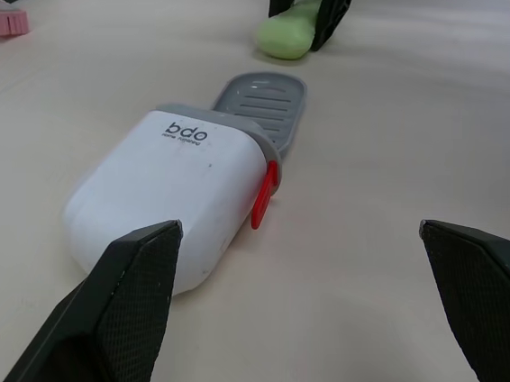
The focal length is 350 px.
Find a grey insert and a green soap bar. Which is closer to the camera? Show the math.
Grey insert: pixel (269, 99), depth ≈ 23.8 cm
Green soap bar: pixel (284, 37), depth ≈ 27.3 cm
Depths: 23.8 < 27.3
Closer: grey insert
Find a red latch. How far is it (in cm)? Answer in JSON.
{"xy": [272, 177], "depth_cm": 16.2}
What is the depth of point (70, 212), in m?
0.129
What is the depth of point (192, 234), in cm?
12.5
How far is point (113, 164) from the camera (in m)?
0.143
